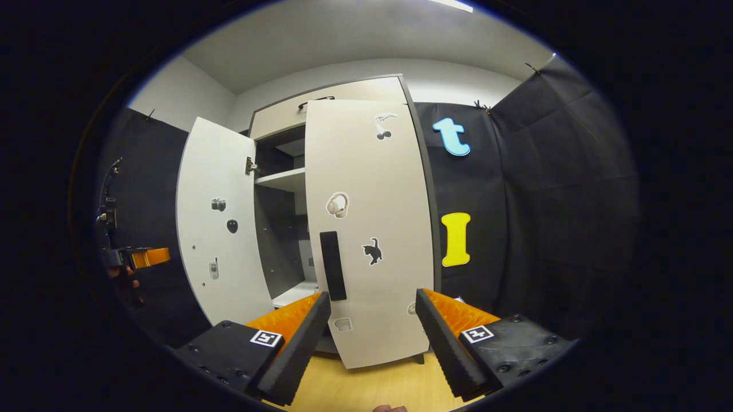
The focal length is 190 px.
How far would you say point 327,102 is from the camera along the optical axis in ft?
1.223

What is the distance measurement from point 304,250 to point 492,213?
104.7cm

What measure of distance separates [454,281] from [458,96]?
144.8 cm

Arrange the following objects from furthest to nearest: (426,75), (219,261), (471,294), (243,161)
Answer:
(426,75)
(471,294)
(243,161)
(219,261)

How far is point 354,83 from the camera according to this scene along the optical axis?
1.455 ft

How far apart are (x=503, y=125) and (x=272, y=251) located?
1486mm

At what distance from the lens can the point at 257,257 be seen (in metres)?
0.458

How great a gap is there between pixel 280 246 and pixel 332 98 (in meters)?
0.592

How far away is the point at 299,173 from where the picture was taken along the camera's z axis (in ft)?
1.653

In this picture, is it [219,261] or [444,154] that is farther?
[444,154]

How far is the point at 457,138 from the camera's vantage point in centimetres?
93.5

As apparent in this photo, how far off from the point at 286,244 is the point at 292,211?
0.171 meters

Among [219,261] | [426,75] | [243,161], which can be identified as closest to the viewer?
[219,261]

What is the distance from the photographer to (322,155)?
366 millimetres

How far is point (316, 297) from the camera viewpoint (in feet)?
0.423

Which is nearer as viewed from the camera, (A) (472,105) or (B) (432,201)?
(B) (432,201)

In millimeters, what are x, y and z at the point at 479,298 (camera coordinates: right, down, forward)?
(717, 640, 891)

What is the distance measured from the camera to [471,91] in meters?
0.993

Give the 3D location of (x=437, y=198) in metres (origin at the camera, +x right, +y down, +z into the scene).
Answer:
(0.377, -0.071, 0.937)

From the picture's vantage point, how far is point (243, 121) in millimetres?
1143

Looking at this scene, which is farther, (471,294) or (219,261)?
(471,294)

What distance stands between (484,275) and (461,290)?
179 mm

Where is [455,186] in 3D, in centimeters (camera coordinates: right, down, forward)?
(49.0, -15.0, 93.7)
